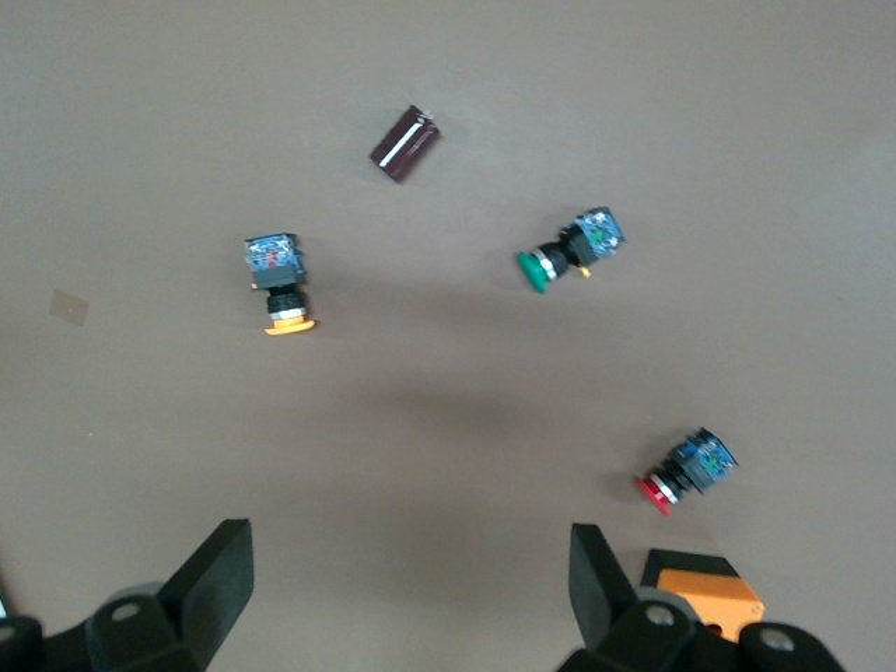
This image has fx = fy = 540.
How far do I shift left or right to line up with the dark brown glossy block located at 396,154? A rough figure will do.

3cm to the left

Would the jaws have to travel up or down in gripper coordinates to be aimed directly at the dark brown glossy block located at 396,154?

up

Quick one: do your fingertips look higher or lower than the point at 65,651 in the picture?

higher

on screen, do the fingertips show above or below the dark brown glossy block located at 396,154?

below

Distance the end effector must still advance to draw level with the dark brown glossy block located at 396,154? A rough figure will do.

26cm

